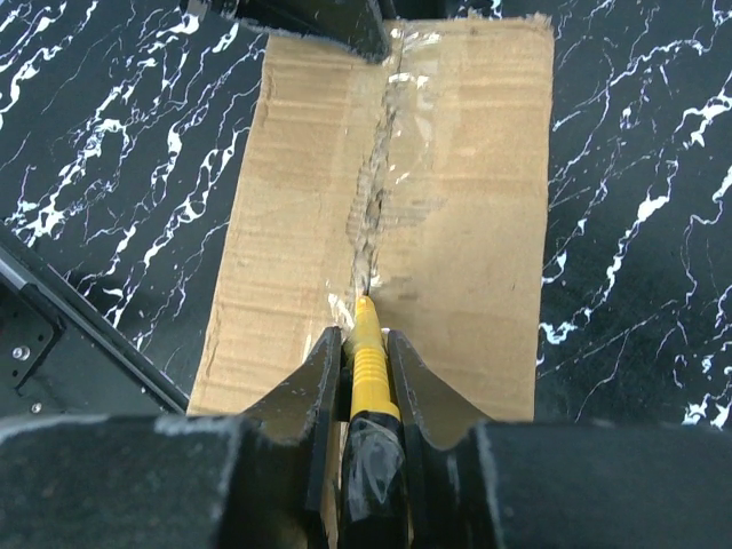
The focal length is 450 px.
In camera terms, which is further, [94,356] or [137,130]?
[137,130]

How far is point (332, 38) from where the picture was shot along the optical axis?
214mm

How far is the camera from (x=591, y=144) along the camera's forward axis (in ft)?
1.22

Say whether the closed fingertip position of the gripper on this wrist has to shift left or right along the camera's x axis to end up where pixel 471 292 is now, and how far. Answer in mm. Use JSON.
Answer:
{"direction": "right", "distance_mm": 46}

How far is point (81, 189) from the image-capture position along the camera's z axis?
1.501ft

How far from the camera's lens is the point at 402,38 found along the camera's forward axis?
0.729 feet

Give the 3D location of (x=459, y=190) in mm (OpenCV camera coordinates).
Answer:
(41, -41, 206)

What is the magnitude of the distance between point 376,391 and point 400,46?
19.0 cm

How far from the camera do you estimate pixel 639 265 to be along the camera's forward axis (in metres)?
0.35

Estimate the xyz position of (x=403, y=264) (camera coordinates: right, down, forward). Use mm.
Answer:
(15, -7, 205)

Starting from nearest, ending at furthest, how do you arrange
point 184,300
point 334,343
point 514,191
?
point 334,343 < point 514,191 < point 184,300

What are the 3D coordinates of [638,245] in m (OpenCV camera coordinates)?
(0.211, -0.027, 0.350)

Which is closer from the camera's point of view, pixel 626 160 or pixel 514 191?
pixel 514 191

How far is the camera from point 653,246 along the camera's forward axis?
13.68 inches

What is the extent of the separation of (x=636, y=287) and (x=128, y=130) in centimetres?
49.8

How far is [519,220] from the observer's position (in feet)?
0.65

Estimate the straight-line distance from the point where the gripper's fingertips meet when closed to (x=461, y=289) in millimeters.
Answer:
66

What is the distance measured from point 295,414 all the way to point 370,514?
2.1cm

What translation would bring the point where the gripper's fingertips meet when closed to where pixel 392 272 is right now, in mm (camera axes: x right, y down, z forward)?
(12, -22, 56)

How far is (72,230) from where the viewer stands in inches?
17.70

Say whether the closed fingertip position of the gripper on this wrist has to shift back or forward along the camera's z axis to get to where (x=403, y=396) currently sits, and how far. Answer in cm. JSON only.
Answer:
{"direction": "back", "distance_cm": 6.0}

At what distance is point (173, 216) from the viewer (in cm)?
43.2

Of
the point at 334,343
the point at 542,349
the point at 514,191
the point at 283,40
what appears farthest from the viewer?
the point at 542,349

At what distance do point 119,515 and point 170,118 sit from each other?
1.631ft

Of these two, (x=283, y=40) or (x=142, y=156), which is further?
(x=142, y=156)

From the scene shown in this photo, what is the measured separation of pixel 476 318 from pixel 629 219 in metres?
0.24

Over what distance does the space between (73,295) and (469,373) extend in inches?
16.36
